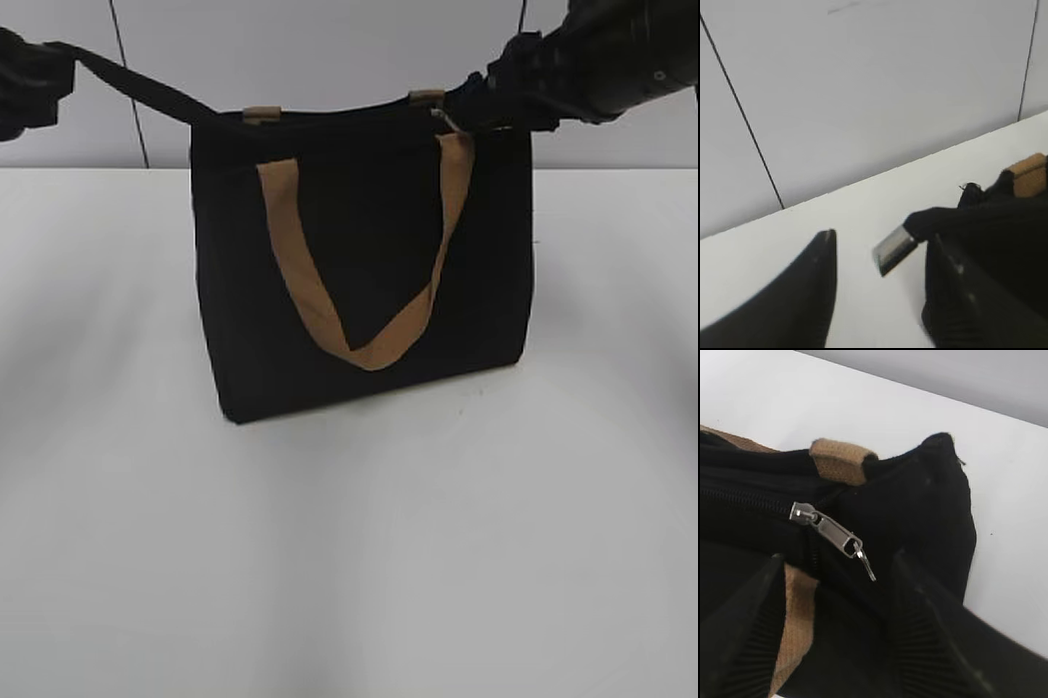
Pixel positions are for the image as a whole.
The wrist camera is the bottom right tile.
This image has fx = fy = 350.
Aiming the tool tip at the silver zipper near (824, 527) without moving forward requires 0.2 inches left and 0.5 inches up.
